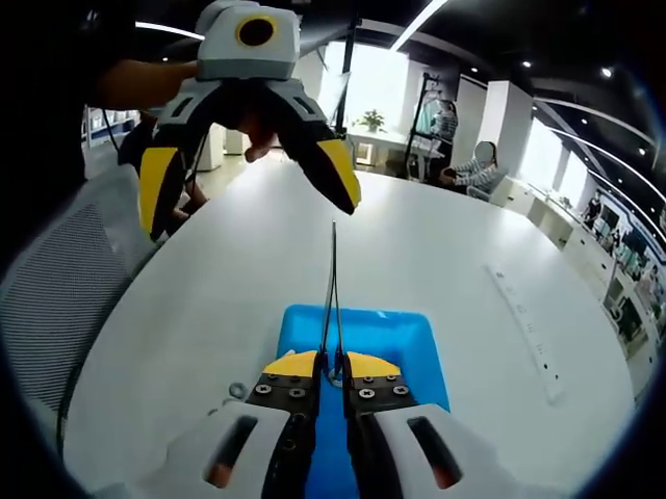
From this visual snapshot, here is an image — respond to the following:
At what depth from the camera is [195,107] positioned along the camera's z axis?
9.3 centimetres

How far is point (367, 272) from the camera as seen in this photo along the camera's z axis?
296 millimetres

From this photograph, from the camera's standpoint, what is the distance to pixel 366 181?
0.630 meters

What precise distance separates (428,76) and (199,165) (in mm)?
3219

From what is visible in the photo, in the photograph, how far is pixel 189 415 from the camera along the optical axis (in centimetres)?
11.6

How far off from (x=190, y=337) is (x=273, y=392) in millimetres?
169

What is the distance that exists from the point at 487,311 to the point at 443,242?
0.573ft

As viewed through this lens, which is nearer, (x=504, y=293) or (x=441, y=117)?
(x=504, y=293)

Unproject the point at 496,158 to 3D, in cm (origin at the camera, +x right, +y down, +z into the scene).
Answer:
(160.1, -94.3, 158.0)

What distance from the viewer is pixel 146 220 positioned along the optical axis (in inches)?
2.70

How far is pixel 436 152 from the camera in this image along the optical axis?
6.169ft

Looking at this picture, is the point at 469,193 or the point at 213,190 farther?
the point at 213,190

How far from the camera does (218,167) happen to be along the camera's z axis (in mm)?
2923

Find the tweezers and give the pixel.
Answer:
[331,282]

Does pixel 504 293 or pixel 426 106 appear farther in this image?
pixel 426 106

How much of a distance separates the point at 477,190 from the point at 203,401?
2270 millimetres

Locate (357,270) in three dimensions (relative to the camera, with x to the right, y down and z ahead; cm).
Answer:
(3.1, 2.3, 29.7)

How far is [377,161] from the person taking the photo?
2.911 m
